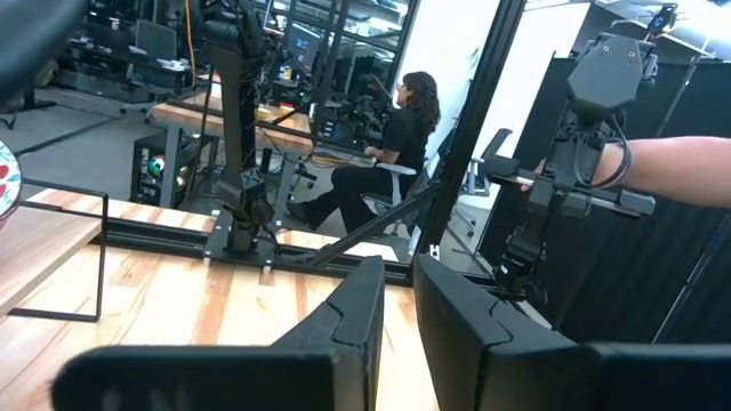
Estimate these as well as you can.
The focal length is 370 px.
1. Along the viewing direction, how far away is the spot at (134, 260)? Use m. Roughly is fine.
0.6 m
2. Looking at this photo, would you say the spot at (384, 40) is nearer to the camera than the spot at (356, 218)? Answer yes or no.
no
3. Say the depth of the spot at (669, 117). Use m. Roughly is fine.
2.0 m
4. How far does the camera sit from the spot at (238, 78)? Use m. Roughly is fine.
0.5 m
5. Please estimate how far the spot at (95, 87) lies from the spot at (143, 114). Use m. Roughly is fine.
0.6 m
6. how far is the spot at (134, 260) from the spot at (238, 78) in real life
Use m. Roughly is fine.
0.4 m
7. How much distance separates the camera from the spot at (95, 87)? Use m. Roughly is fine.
4.3 m
